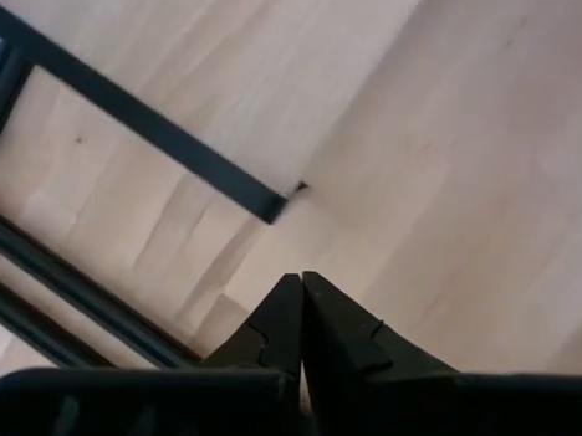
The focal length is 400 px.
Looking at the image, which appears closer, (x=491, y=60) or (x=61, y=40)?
(x=61, y=40)

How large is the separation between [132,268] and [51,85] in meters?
0.172

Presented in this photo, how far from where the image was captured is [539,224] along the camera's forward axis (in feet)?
1.009

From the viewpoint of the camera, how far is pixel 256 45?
16.8 centimetres

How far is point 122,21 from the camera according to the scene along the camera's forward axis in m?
0.171

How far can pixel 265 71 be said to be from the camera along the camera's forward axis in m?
0.169

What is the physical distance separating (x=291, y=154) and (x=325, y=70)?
1.45 inches

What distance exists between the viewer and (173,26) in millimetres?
170

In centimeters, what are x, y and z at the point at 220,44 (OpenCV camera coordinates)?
(-3.0, -7.4, 16.9)

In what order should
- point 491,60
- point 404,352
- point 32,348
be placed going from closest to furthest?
point 404,352 → point 491,60 → point 32,348

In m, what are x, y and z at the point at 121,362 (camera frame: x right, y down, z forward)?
(-0.149, 0.127, 0.341)

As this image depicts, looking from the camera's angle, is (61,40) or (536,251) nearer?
(61,40)

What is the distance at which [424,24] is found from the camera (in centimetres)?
30.0

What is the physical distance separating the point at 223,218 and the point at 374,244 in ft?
0.402

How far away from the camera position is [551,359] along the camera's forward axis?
0.316 m

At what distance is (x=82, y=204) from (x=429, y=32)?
309 millimetres

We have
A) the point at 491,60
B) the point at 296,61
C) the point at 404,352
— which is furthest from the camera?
the point at 491,60

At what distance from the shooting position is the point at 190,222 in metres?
0.330

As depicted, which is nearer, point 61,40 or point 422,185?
point 61,40

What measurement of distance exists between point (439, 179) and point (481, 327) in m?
0.119

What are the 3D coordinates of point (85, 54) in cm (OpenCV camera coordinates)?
(-9.2, -7.4, 17.4)

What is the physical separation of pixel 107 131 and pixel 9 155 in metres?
0.097

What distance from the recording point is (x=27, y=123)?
33.3cm
